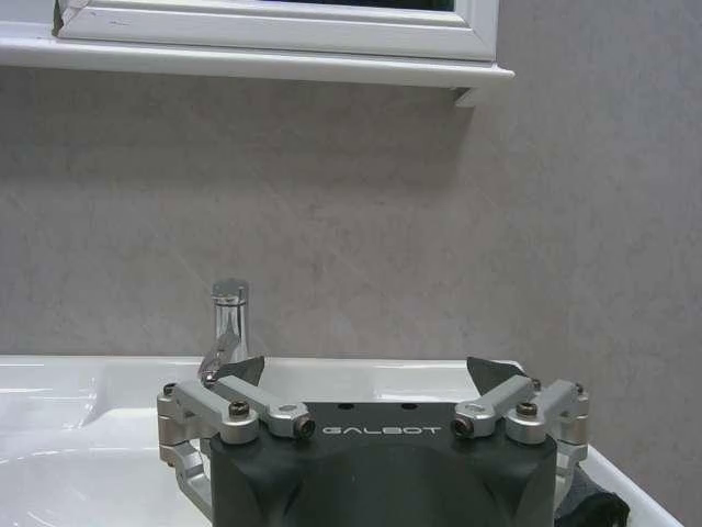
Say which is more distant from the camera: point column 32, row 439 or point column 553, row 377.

point column 553, row 377

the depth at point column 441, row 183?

602 mm

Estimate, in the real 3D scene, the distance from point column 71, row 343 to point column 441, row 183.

571 mm

